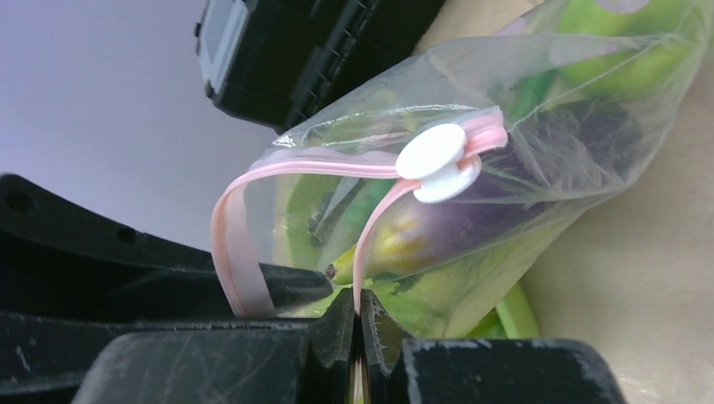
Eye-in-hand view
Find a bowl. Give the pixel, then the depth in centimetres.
I don't see any bowl in this image.

what is distance of point (166,212) to the camera
Answer in a sentence.
Point (166,212) is at a depth of 64.3 cm.

